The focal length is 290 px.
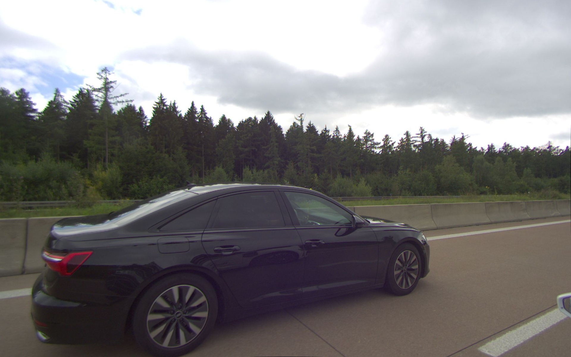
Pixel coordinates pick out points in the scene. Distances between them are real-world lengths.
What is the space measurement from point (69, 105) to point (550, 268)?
100167mm

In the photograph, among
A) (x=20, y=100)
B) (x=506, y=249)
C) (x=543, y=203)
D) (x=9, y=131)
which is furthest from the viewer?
(x=20, y=100)

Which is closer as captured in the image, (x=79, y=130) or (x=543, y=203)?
(x=543, y=203)

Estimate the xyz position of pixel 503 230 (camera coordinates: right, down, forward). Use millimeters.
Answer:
(6922, 1529, 9417)

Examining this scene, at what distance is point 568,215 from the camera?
1397cm

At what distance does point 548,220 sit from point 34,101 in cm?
10531

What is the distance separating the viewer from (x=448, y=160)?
71025 millimetres

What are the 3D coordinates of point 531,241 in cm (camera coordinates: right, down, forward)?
(637, 153, 767)

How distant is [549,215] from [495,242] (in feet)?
31.9

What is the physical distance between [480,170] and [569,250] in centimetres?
8570

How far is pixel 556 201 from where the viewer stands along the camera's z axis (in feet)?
51.2

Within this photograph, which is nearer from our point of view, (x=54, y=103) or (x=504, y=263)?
(x=504, y=263)

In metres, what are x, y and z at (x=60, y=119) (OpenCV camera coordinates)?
(-57.73, -14.91, 74.33)

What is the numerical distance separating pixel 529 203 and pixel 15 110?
9347 centimetres

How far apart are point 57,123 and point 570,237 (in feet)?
322

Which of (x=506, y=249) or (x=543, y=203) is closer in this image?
(x=506, y=249)

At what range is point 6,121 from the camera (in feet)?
228

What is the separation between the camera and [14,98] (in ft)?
233

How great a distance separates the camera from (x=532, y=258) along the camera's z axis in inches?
229

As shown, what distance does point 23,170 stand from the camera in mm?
31200

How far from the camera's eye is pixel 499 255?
19.8 ft

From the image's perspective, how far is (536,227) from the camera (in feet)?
32.6

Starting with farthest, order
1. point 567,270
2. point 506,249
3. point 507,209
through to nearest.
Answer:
1. point 507,209
2. point 506,249
3. point 567,270
